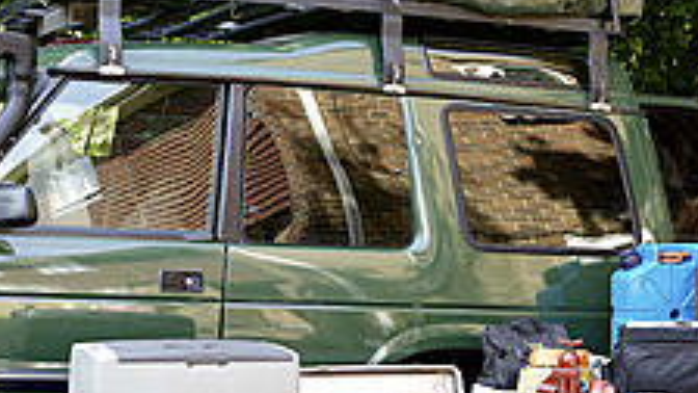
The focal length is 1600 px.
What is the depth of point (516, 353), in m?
6.613
